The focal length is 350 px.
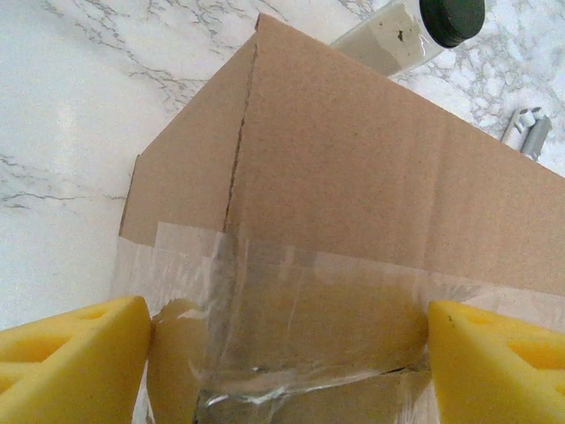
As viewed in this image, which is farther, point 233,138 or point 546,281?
point 546,281

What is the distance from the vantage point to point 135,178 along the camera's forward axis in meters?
0.18

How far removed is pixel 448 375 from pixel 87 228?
185 millimetres

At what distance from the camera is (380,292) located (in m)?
0.08

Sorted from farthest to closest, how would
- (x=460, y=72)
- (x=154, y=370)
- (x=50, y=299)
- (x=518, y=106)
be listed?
(x=518, y=106) > (x=460, y=72) > (x=50, y=299) > (x=154, y=370)

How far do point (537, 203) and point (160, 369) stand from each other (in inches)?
4.93

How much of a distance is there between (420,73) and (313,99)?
1.031 ft

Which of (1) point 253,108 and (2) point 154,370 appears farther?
(2) point 154,370

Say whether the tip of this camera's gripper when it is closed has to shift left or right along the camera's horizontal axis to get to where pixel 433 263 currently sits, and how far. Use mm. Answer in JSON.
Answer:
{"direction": "right", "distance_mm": 39}

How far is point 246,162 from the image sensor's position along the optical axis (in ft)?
0.21

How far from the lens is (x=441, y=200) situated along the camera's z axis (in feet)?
0.30

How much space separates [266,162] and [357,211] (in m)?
0.03

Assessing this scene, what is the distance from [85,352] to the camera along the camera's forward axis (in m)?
0.07

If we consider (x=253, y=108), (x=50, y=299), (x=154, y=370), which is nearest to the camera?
(x=253, y=108)

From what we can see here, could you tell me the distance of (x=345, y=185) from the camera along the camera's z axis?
0.250 feet

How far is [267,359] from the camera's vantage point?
7.0 centimetres

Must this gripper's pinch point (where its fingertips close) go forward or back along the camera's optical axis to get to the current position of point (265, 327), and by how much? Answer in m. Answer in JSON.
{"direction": "back", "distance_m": 0.026}

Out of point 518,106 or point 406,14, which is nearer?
point 406,14

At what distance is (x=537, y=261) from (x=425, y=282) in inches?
2.11

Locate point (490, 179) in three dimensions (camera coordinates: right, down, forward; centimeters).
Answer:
(6.2, -0.9, 10.2)

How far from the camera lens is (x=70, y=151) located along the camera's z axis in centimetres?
18.7

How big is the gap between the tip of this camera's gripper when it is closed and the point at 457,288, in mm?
49

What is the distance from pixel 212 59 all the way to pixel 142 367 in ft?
0.65

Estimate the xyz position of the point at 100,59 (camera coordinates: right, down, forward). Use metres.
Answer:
(-0.103, -0.086, 0.195)

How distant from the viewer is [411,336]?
0.09 metres

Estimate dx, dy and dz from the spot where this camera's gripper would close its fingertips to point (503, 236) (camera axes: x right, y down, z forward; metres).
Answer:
(0.067, -0.022, 0.009)

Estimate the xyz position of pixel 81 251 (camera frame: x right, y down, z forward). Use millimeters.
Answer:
(-110, 22, 188)
